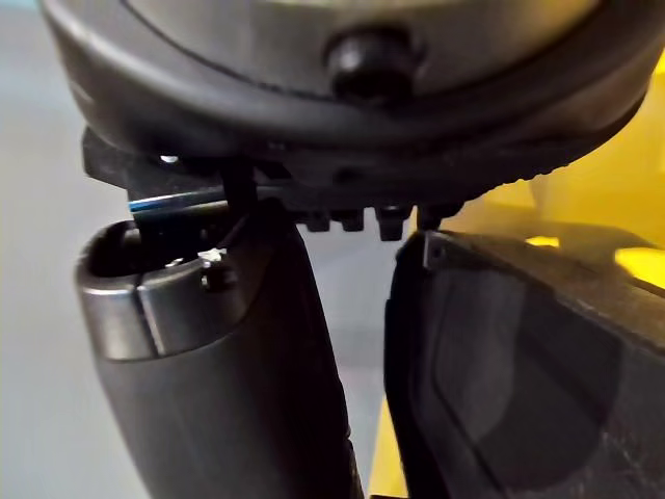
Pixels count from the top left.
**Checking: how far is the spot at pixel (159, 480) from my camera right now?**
6.5 centimetres

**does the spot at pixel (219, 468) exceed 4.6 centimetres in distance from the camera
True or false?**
true

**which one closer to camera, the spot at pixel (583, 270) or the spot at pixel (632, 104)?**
the spot at pixel (632, 104)

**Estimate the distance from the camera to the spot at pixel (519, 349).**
9.5 centimetres

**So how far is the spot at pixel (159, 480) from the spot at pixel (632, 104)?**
12.6 centimetres

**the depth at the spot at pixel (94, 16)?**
4.8 centimetres

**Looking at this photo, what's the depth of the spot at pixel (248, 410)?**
6.1 centimetres

